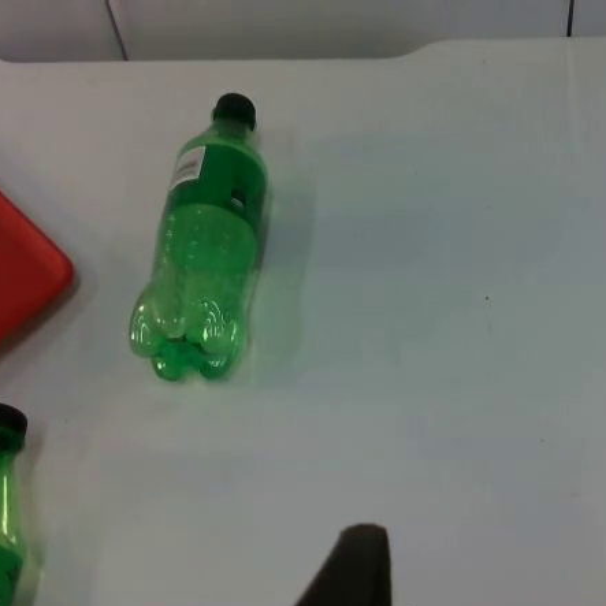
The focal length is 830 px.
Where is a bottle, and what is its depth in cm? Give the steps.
Position in the image: (189, 315)
Edges: (161, 224), (259, 253)
Apparent span = √((259 − 161)² + (253 − 224)²) = 102 px
Real span ≈ 6.0 cm
Distance from the camera = focal length × real span / apparent span = 830 × 6.0 / 102 = 48.8 cm
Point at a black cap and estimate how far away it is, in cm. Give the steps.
Position in the image: (234, 108)
Edges: (216, 104), (254, 114)
Apparent span = √((254 − 216)² + (114 − 104)²) = 39 px
Real span ≈ 2.8 cm
Distance from the camera = focal length × real span / apparent span = 830 × 2.8 / 39 = 59.6 cm
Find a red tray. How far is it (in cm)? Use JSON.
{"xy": [32, 272], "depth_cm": 55.0}
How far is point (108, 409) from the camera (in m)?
0.484
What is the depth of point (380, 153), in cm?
62.7
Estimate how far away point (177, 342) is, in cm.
46.5
